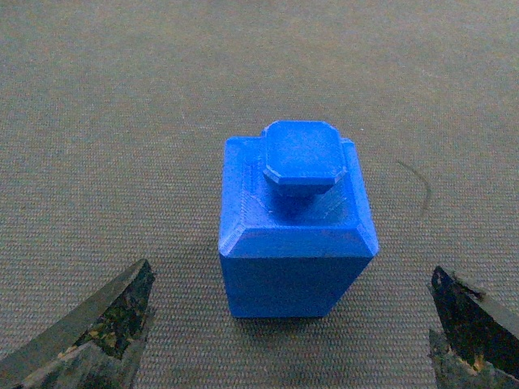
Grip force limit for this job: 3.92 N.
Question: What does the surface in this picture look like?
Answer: Flat, dark grey-brown, finely textured

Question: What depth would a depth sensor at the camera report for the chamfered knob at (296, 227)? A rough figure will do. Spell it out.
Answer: nine centimetres

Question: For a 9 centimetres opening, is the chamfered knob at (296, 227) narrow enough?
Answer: yes

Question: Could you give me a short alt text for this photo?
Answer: Blue faceted object between two gripper fingers

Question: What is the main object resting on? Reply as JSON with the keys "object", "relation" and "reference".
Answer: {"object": "blue faceted object", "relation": "on", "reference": "grey-brown textured surface"}

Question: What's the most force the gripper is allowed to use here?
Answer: 3.92 N

